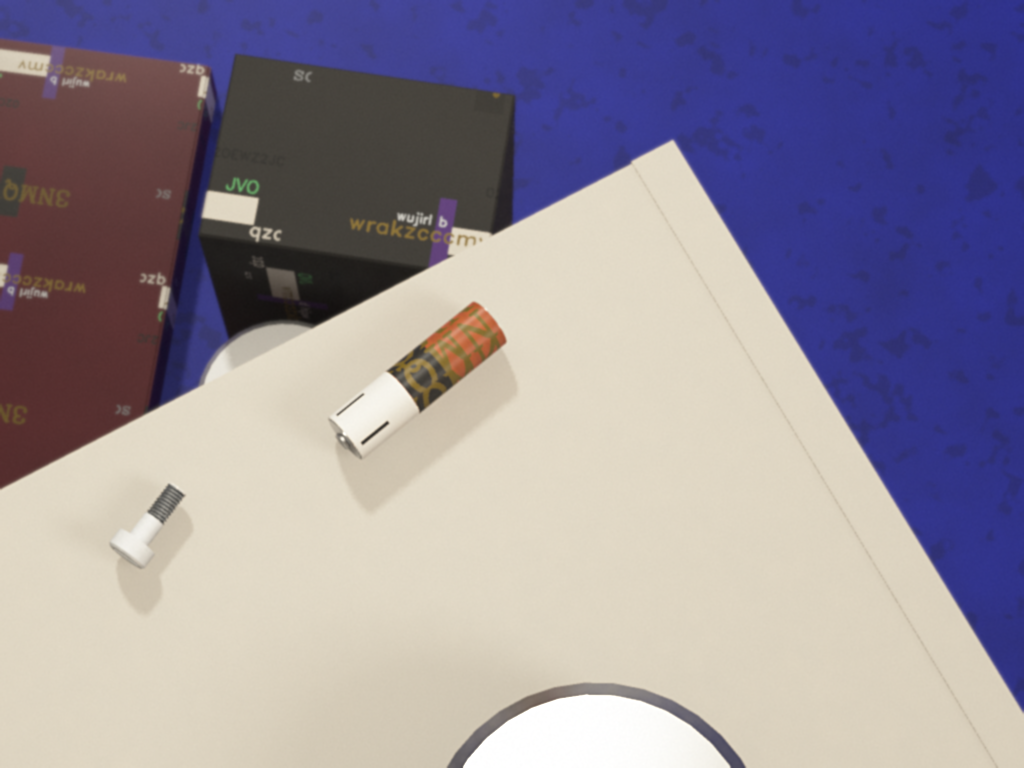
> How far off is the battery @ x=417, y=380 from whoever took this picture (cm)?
About 71.8 cm from the camera.
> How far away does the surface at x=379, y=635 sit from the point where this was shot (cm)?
71.2 cm or so.
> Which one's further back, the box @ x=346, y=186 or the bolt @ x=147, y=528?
The box, by depth.
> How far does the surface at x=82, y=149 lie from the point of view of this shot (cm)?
About 106.0 cm from the camera.
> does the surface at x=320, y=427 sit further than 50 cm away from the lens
yes
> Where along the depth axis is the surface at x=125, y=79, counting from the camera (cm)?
It's about 106.9 cm away.
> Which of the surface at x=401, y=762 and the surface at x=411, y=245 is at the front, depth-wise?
That's the surface at x=401, y=762.
